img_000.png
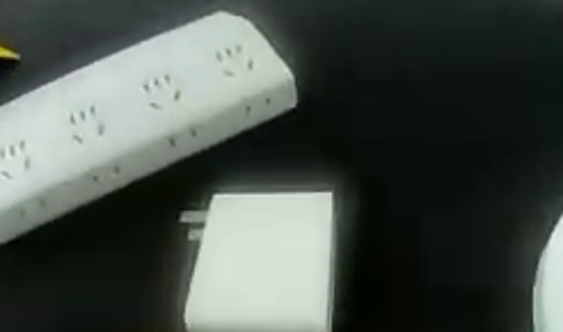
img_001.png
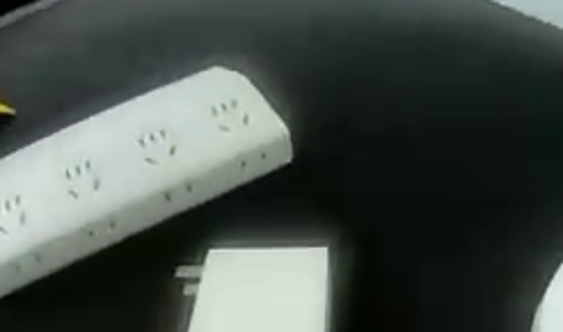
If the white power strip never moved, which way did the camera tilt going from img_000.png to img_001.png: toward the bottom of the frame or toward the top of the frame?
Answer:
toward the top of the frame
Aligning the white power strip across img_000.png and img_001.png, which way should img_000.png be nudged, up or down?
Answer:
down
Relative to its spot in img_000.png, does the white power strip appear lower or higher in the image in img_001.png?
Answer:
lower
